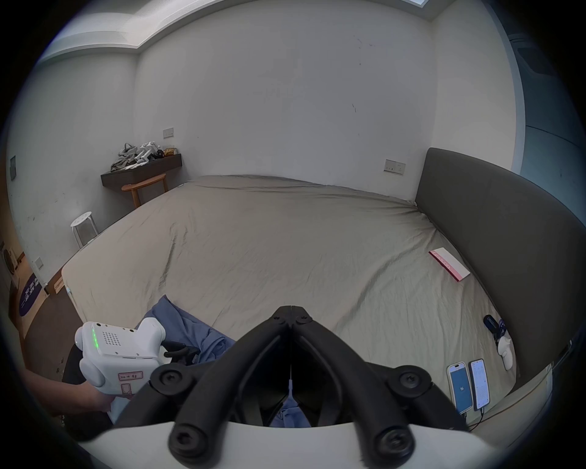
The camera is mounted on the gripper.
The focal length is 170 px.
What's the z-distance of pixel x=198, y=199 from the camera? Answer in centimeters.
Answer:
99
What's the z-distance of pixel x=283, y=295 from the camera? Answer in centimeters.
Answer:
46
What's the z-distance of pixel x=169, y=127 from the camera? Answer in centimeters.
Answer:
129
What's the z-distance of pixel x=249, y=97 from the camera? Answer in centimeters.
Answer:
109
